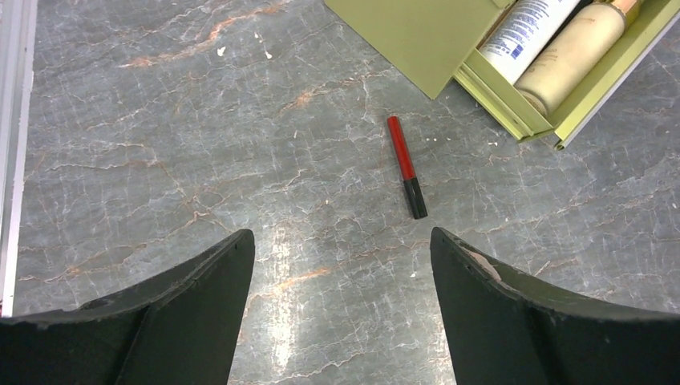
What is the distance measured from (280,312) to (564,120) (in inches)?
11.51

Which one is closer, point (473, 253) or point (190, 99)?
point (473, 253)

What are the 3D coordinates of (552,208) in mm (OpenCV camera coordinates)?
(202, 14, 336)

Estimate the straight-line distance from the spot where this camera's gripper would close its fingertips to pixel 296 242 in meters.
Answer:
0.185

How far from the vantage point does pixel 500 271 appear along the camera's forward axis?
9.6 centimetres

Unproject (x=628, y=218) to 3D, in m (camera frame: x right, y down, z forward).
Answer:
(0.277, 0.024, 0.336)

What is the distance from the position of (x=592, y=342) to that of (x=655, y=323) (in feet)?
0.039

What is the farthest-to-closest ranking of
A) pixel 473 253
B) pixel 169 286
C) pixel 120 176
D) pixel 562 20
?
pixel 120 176 > pixel 562 20 > pixel 473 253 > pixel 169 286

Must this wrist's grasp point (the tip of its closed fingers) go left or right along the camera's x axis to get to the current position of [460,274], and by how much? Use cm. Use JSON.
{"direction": "right", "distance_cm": 3.9}

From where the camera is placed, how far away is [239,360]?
1.034 ft

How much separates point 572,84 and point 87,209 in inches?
17.92

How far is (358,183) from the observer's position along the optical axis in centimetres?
33.4

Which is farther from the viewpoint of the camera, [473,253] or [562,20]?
[562,20]

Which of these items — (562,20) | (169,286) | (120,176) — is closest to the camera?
(169,286)

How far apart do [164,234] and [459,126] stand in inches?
11.89

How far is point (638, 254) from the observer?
333mm

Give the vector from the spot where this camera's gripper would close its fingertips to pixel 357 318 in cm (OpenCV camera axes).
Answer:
(1.3, 9.7, 17.2)

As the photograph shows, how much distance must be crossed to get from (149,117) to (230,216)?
0.126m

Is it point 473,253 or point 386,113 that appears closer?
point 473,253

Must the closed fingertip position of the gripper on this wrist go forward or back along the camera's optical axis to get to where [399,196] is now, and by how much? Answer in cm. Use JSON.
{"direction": "forward", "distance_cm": 18.4}

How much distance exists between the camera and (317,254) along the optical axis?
1.071ft

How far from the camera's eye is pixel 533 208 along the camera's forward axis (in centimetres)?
33.5

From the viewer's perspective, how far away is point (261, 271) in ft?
1.062

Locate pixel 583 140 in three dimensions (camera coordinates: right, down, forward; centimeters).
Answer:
(23.8, -5.3, 34.3)

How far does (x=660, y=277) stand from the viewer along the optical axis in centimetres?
33.1

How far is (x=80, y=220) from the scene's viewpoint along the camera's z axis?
325mm

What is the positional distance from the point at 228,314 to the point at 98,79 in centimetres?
34.1
